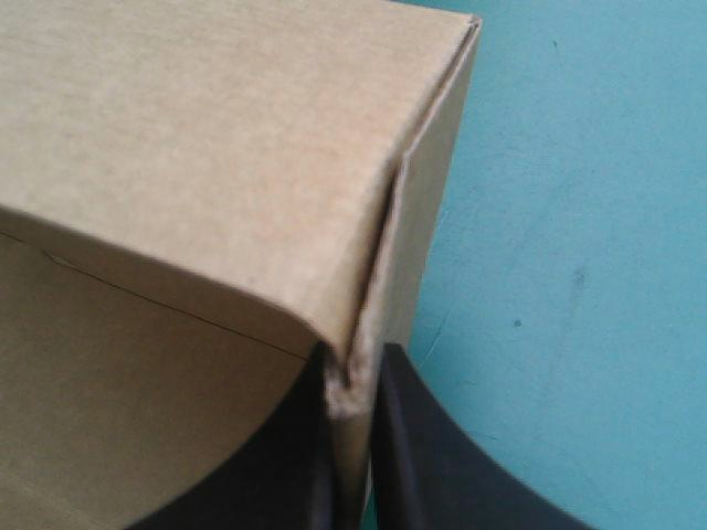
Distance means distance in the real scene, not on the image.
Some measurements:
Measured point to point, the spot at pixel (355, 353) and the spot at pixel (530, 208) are 210 millimetres apart.
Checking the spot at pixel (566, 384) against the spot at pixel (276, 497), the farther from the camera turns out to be the spot at pixel (566, 384).
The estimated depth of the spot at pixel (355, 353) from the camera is 93 millimetres.
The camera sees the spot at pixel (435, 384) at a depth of 253 millimetres.
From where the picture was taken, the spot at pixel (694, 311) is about 246 millimetres away.
